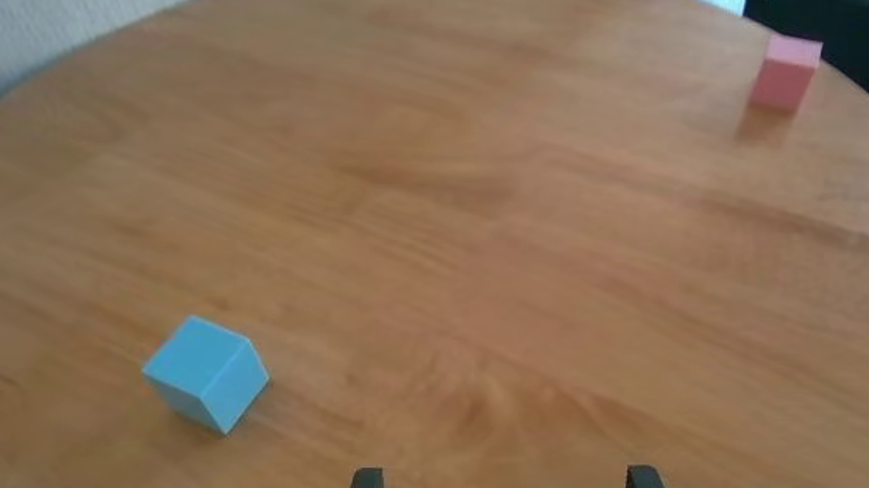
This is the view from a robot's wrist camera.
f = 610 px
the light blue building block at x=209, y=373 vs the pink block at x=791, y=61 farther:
the pink block
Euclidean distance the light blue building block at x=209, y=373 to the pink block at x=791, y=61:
36cm
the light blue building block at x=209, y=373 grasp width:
4cm
